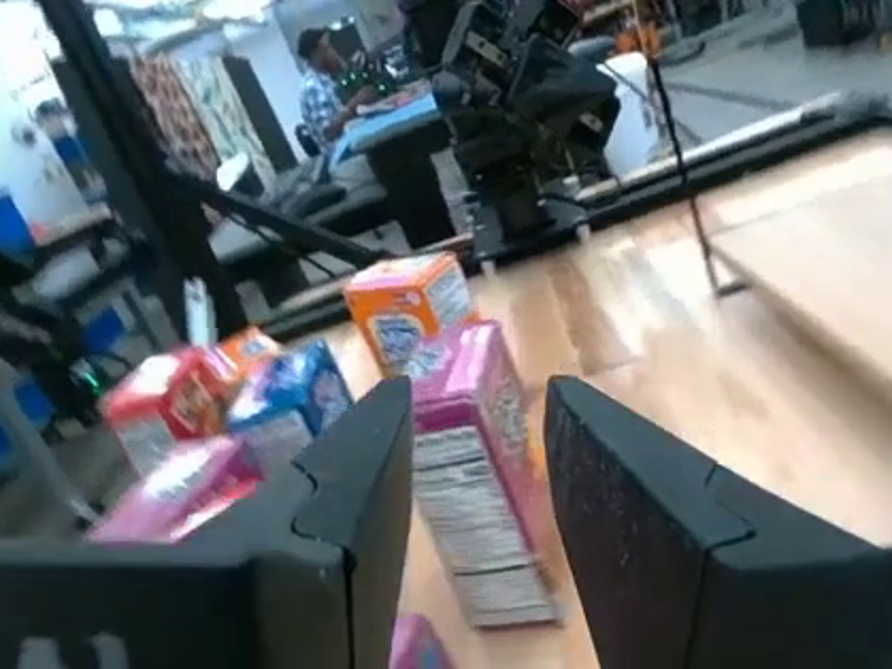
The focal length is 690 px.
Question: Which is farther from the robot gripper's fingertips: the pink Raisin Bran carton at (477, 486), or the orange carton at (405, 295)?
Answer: the orange carton

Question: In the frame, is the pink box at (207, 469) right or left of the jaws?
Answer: left

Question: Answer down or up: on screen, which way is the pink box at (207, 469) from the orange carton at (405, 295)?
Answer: down

